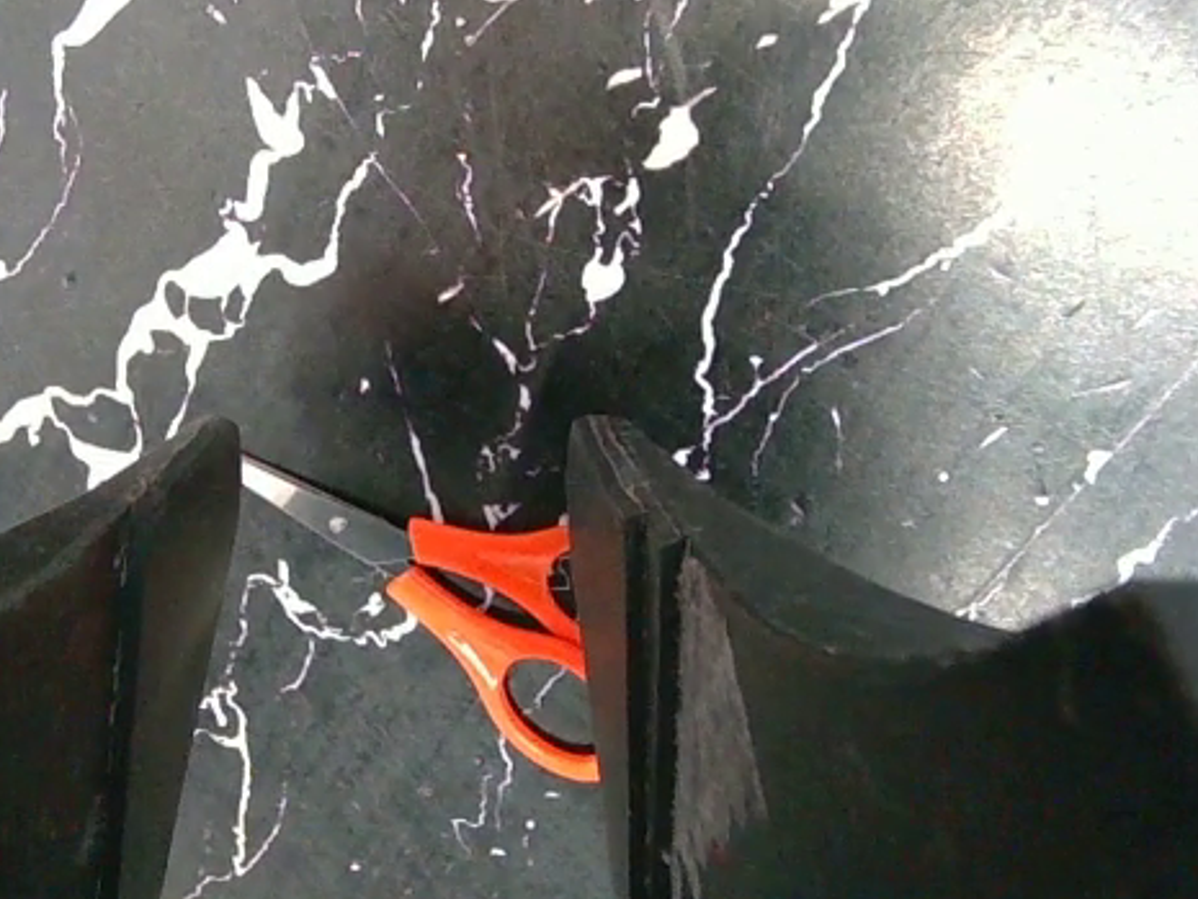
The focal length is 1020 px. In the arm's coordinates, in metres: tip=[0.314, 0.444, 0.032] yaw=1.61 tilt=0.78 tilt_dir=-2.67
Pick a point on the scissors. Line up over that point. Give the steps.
Scissors: pixel (516, 565)
Spot straight below the gripper: (435, 411)
Gap right in the image ≈ 0.014 m
Gap up in the image ≈ -0.024 m
Image right, in the arm's axes = (cos(yaw), sin(yaw)) = (cos(1.61), sin(1.61)) = (-0.039, 0.999)
Image up, in the arm's axes = (-sin(yaw), cos(yaw)) = (-0.999, -0.039)
Move = gap right * image right + gap up * image up = 0.014 * (-0.039, 0.999) + (-0.024) * (-0.999, -0.039) = (0.023, 0.015) m
Target = tip + move = (0.314, 0.444) + (0.023, 0.015) = (0.337, 0.459) m
Distance to move = sqrt(0.023^2 + 0.015^2) = 0.027 m
Lined up to begin with (within 0.02 m)? 0.027 >= 0.02, so no
